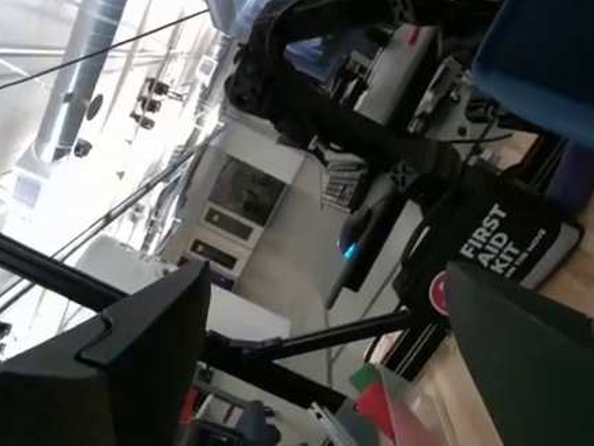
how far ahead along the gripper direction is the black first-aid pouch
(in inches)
13
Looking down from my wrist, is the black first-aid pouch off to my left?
no
